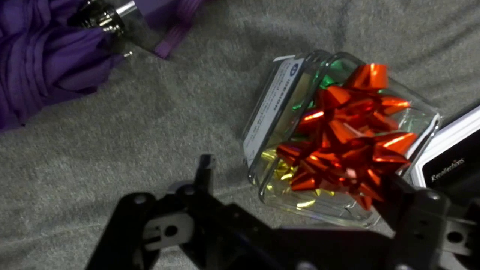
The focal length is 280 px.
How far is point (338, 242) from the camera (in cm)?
9.0
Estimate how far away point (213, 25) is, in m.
0.227
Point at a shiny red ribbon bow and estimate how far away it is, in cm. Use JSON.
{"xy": [347, 156], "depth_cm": 14.0}
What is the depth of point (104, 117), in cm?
23.2
